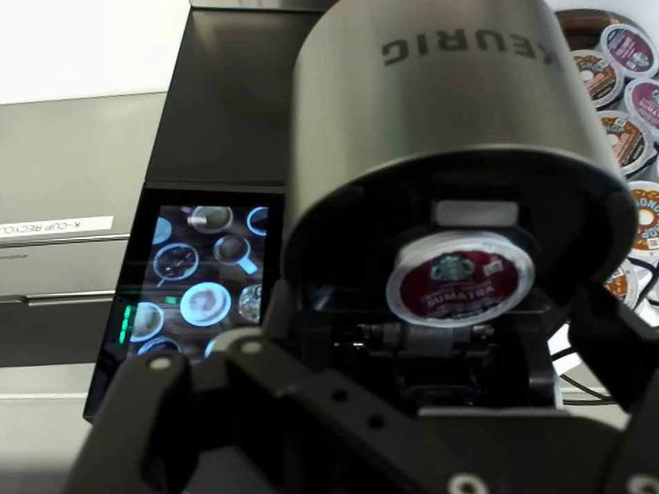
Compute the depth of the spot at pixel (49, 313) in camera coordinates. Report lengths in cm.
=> 37.3 cm
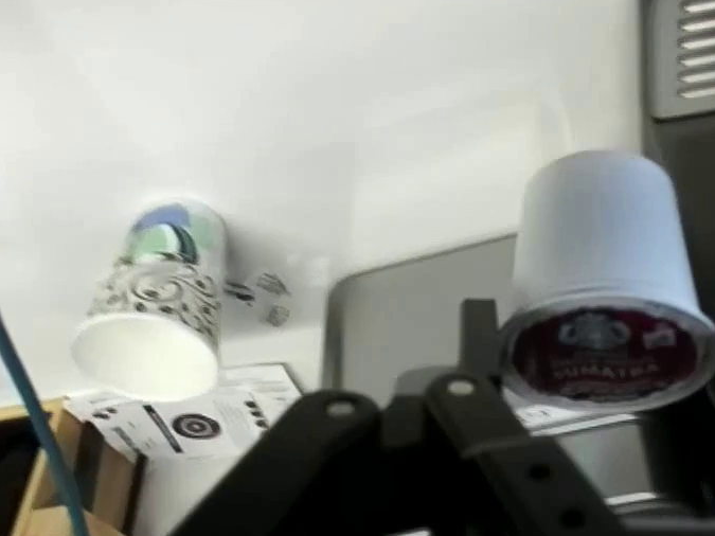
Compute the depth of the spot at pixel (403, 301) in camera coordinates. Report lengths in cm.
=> 55.8 cm
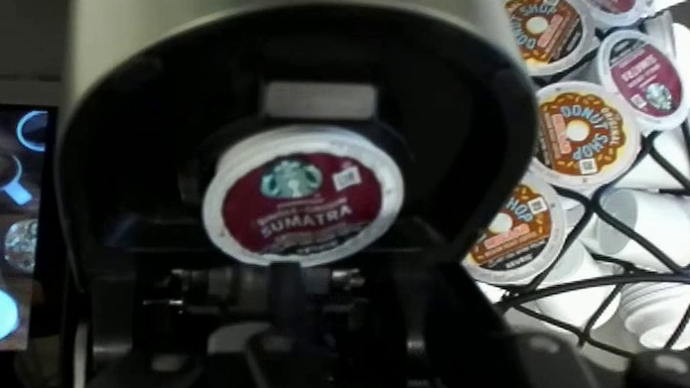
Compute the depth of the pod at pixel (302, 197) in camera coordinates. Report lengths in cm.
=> 18.2 cm
